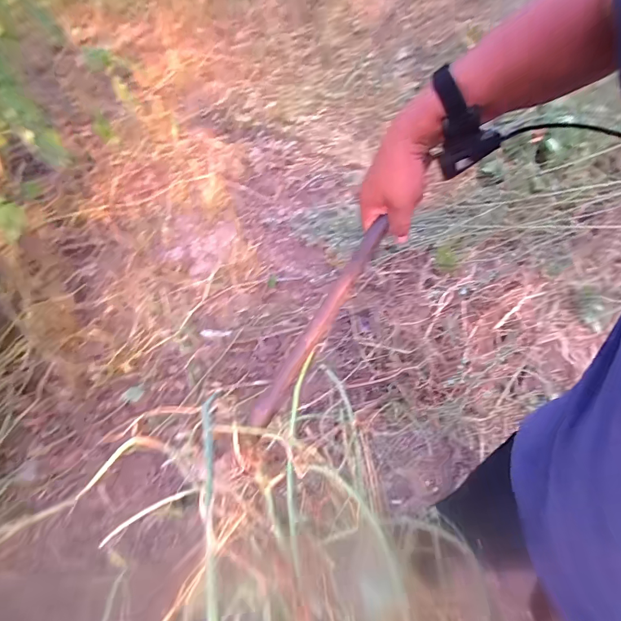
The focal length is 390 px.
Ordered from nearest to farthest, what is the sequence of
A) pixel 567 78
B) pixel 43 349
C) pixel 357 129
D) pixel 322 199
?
pixel 567 78 < pixel 43 349 < pixel 322 199 < pixel 357 129

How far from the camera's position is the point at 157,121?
218.4 centimetres

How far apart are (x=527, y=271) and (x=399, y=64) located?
143.6 cm

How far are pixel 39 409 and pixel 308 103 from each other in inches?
72.74

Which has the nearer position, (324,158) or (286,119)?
(324,158)

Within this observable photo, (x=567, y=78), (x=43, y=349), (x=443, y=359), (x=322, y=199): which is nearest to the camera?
(x=567, y=78)

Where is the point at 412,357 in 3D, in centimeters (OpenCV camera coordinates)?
(33.7, 15.3, 125.7)

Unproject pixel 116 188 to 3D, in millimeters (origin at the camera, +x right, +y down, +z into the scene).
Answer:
(-913, -576, 1875)

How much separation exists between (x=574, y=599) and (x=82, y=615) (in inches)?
44.47

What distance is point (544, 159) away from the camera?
4.877 ft

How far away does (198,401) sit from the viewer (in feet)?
4.12

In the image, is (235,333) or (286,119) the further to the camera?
(286,119)

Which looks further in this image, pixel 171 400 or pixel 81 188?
pixel 81 188

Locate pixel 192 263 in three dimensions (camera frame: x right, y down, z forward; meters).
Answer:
(-0.457, -0.182, 1.525)

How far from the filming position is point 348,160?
182.2cm

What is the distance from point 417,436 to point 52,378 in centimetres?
122.5

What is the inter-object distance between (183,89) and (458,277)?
2.02m

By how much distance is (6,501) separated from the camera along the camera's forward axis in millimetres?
1147

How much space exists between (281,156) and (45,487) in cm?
158.6

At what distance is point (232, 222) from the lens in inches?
65.92

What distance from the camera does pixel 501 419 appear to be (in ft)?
3.91

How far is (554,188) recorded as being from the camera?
148.7 cm

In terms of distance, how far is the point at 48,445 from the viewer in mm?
1240
